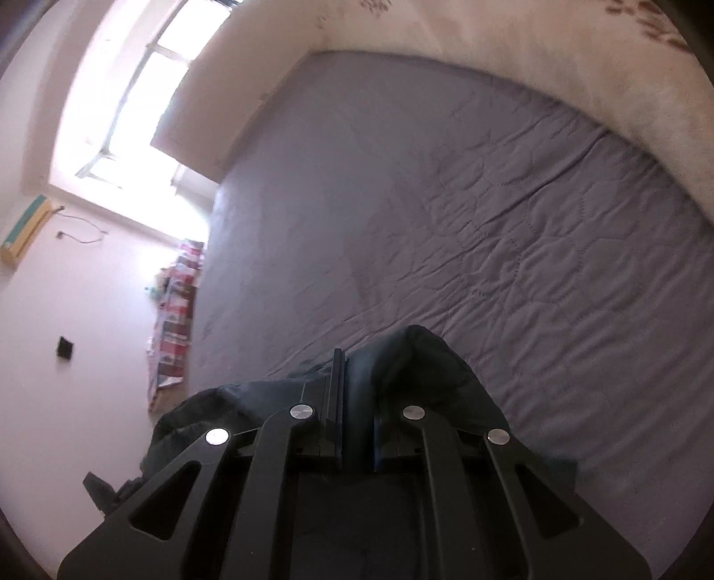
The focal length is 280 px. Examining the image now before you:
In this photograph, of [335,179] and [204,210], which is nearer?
[335,179]

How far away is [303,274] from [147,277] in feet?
7.816

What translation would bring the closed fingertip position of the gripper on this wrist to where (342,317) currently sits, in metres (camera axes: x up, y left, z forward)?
(0.011, 0.015, 0.161)

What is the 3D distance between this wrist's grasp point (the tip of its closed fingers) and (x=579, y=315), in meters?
0.144

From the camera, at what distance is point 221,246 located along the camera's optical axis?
83.3cm

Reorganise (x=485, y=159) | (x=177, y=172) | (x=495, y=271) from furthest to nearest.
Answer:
1. (x=177, y=172)
2. (x=485, y=159)
3. (x=495, y=271)

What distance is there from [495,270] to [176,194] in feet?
12.083

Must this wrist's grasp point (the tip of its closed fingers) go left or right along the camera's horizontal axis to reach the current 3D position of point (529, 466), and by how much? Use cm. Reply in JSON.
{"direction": "right", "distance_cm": 4.5}

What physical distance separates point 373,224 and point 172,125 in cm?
173.6

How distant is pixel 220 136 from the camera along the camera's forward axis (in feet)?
4.417

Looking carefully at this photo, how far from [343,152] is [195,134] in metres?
1.499

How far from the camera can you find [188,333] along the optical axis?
1.509m

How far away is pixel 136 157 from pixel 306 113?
3.141 m

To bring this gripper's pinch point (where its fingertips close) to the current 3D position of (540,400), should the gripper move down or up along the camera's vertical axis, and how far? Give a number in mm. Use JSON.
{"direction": "down", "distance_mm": 32}

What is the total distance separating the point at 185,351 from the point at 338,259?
1554mm

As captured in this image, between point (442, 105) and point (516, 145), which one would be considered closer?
point (516, 145)

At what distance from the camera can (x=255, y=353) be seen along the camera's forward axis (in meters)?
0.407

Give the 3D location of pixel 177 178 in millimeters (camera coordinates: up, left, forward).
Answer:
(1482, 2301, 2797)

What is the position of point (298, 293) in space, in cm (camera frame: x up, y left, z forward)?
(-0.1, 7.8, 36.8)

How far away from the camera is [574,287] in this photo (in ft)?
0.460

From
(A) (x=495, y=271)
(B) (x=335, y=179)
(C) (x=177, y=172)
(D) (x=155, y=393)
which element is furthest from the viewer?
(C) (x=177, y=172)

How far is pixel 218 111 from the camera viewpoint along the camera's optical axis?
48.08 inches

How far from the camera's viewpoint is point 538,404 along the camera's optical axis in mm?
136

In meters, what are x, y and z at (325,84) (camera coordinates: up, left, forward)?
(0.654, 0.095, 0.681)

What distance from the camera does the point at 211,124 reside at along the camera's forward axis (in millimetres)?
1266

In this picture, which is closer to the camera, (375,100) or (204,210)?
(375,100)

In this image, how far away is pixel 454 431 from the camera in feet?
0.234
